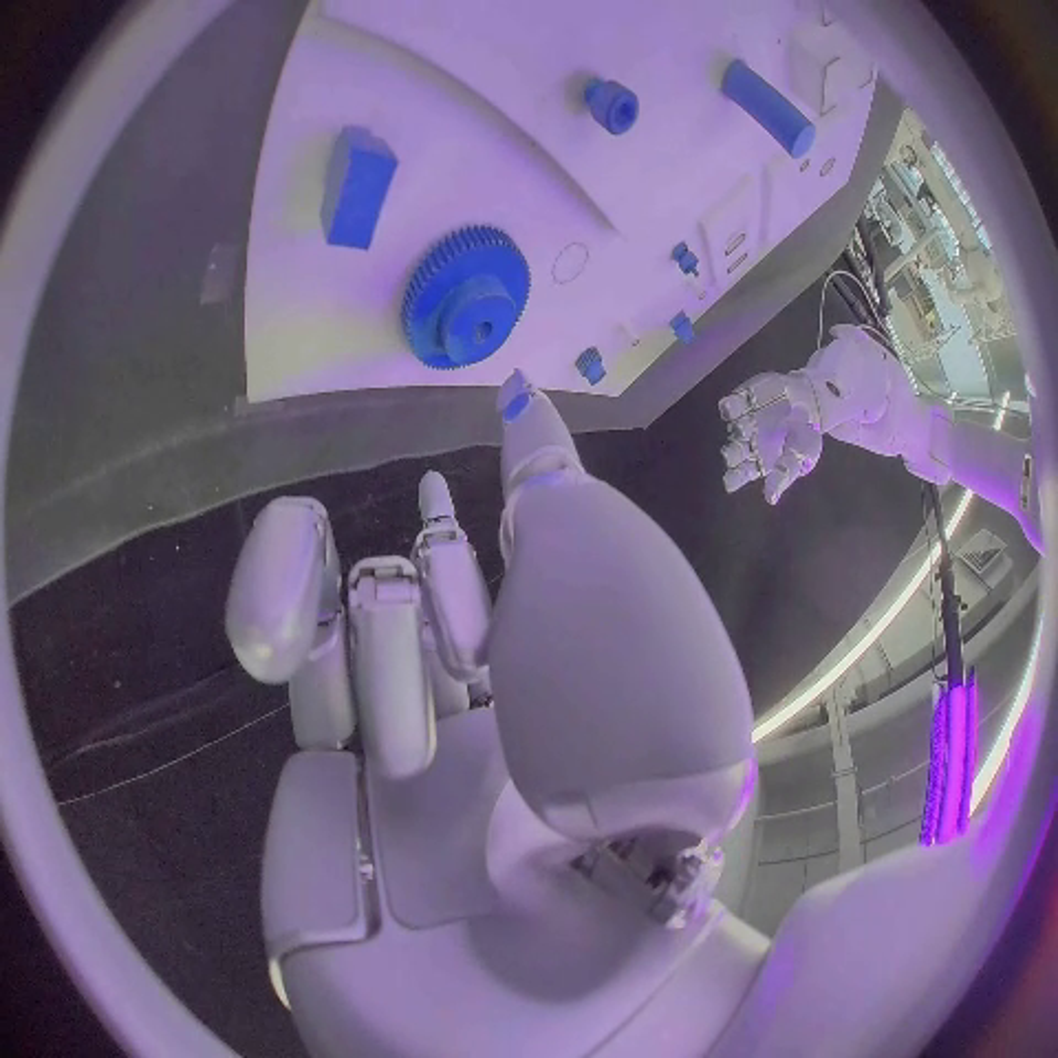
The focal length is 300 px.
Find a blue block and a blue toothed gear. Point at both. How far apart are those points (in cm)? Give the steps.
Blue block: at (342, 225), depth ≈ 5.0 cm
Blue toothed gear: at (463, 298), depth ≈ 9.9 cm
Offset across the image ≈ 2.5 cm
Depth offset = 9.9 - 5.0 = 4.9 cm
Distance = sqrt(offset across the image^2 + depth offset^2) = sqrt(2.5^2 + 4.9^2) = 5.5 cm
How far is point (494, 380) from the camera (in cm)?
20.1
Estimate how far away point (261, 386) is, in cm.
9.1
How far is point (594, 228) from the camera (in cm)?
11.9
